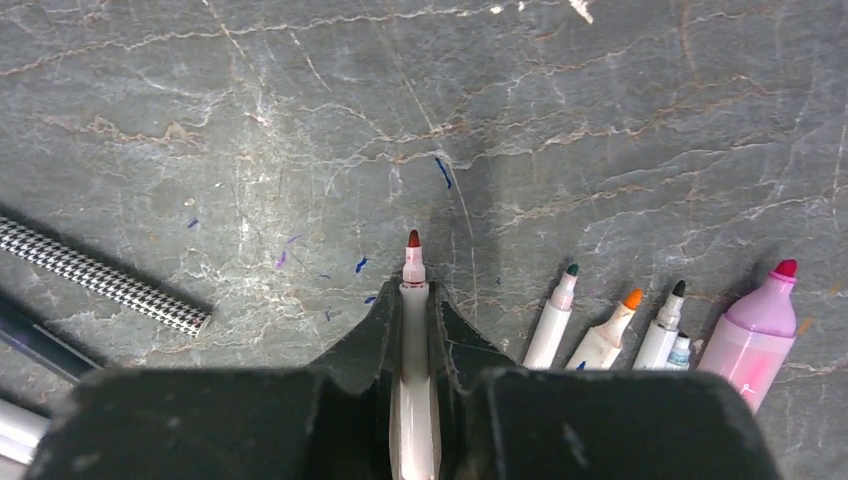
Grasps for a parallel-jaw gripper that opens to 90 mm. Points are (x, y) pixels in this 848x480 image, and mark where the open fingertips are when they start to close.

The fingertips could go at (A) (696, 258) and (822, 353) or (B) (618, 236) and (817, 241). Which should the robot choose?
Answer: A

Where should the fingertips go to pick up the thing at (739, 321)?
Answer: [[711, 270], [790, 367]]

